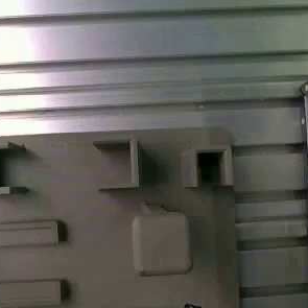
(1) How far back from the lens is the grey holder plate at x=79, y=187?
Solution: 35 centimeters
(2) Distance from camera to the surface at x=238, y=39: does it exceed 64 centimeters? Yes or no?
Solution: No
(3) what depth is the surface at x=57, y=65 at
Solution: 37 centimeters
